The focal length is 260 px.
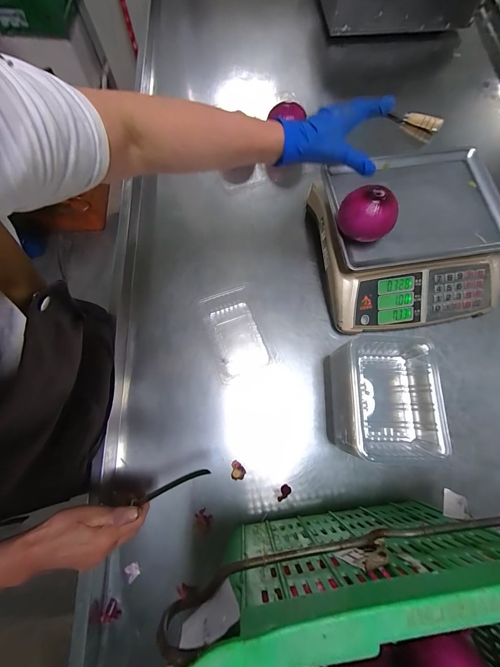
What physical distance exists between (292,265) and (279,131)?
300 millimetres

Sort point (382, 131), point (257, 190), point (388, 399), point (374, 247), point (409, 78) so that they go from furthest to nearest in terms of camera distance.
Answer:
point (409, 78), point (382, 131), point (257, 190), point (374, 247), point (388, 399)

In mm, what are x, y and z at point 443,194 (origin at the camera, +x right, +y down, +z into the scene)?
(402, -289, 551)

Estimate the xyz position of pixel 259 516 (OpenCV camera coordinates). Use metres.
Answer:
(0.017, 0.325, 0.463)

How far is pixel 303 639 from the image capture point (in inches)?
6.80

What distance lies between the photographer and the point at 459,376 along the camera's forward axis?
1.790ft

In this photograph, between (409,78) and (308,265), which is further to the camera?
(409,78)

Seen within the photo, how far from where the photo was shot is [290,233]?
0.64 meters

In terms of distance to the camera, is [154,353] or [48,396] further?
[154,353]

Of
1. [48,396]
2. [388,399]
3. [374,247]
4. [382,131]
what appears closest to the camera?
[48,396]

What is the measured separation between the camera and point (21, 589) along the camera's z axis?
4.206 ft

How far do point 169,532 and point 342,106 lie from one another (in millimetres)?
725

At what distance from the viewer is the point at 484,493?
0.48 metres

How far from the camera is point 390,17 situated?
0.78 metres

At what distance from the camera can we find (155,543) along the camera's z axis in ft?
1.49

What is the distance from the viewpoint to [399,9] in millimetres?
770

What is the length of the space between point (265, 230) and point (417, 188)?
33.0 centimetres

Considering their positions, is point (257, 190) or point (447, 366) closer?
point (447, 366)

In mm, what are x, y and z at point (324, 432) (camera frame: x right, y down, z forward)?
(145, 192, 509)

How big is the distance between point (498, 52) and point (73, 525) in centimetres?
162.5

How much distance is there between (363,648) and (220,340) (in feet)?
1.43

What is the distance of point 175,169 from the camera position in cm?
34.8

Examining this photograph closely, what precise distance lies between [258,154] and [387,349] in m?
0.36
